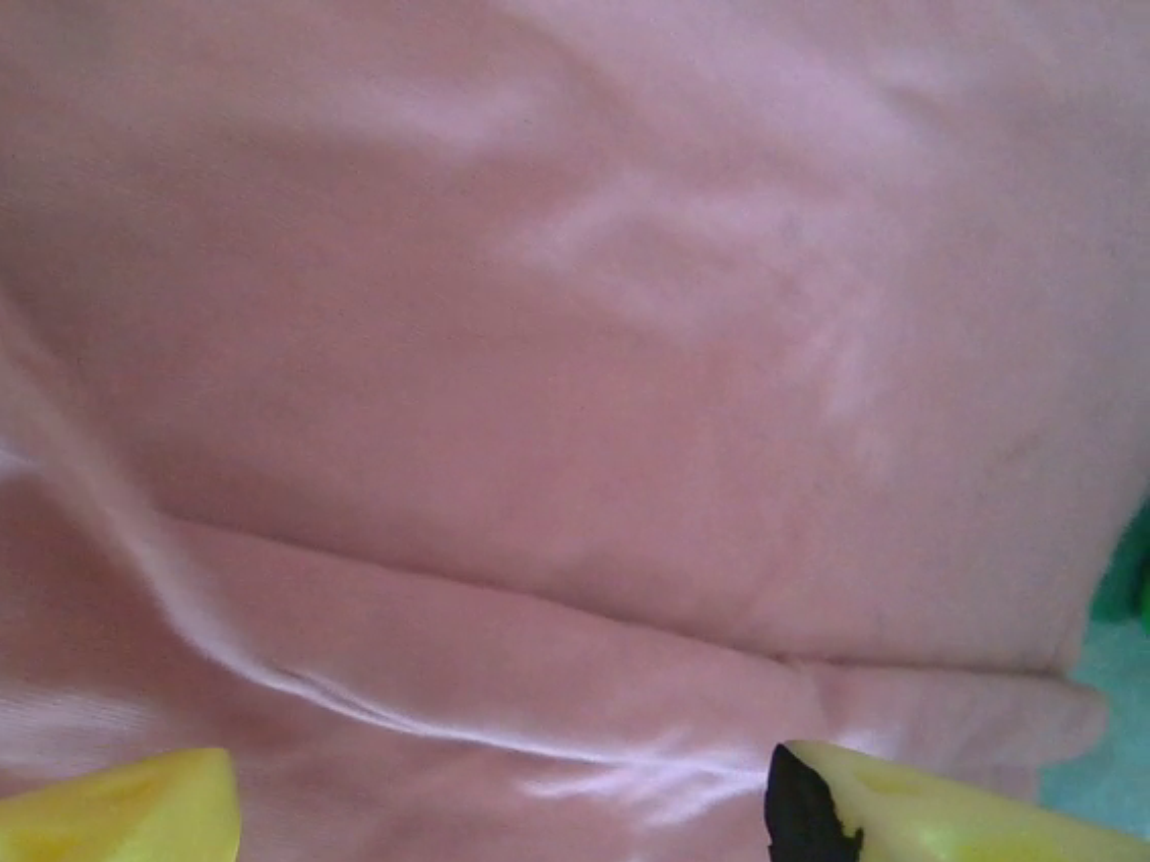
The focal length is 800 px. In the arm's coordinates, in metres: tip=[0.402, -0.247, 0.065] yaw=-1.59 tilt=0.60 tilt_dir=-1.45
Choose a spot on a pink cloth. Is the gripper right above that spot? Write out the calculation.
Pink cloth: at (521, 405)
Going straight down, the gripper lands at: (340, 620)
Gap right in the image ≈ 0.036 m
Gap up in the image ≈ 0.031 m
Image right, in the arm's axes = (cos(yaw), sin(yaw)) = (cos(-1.59), sin(-1.59)) = (-0.019, -1.000)
Image up, in the arm's axes = (-sin(yaw), cos(yaw)) = (1.000, -0.019)
Move = gap right × image right + gap up × image up = 0.036 × (-0.019, -1.000) + 0.031 × (1.000, -0.019) = (0.030, -0.037) m
Target = tip + move = (0.402, -0.247) + (0.030, -0.037) = (0.432, -0.284) m
Length of the move = √(0.030² + (-0.037)²) = 0.048 m
Lined up (within 0.02 m)? 0.048 ≥ 0.02, so no
